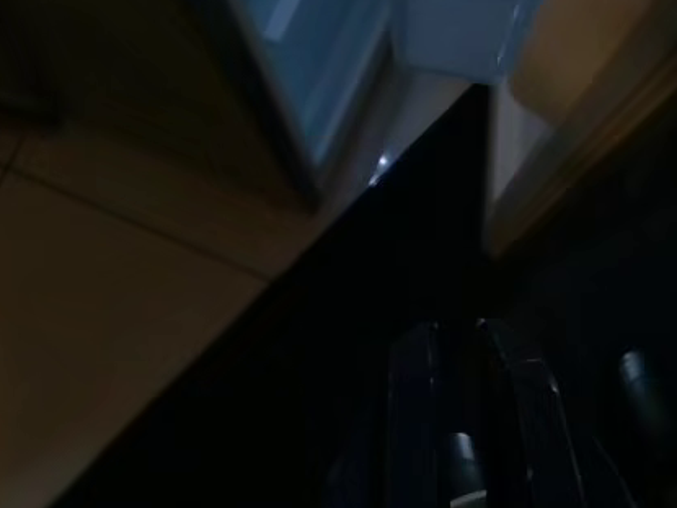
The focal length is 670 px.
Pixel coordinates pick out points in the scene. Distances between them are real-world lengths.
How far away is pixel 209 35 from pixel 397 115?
390 mm

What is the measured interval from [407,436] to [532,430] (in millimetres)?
15

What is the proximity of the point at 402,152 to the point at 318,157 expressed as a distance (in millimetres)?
105

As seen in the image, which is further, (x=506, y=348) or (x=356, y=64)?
(x=356, y=64)

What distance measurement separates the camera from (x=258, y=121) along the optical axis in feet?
1.593

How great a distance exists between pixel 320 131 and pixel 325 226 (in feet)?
0.424

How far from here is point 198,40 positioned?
1.229 feet

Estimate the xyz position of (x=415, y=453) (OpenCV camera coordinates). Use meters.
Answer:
(0.009, 0.023, 0.073)

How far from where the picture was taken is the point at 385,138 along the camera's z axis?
0.720 meters

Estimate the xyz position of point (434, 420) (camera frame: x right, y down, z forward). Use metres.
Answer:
(0.011, 0.020, 0.076)

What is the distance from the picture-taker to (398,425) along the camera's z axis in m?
0.077

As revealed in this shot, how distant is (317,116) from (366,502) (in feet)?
1.745

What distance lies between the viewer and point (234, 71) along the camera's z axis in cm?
40.8

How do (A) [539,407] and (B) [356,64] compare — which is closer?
(A) [539,407]

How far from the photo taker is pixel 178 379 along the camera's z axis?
2.330ft

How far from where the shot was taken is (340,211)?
2.360 ft

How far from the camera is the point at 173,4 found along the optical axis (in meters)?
0.336

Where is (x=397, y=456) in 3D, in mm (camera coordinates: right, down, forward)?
(7, 23, 73)

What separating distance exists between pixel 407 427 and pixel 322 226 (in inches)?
25.37

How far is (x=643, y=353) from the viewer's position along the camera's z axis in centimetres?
71.3
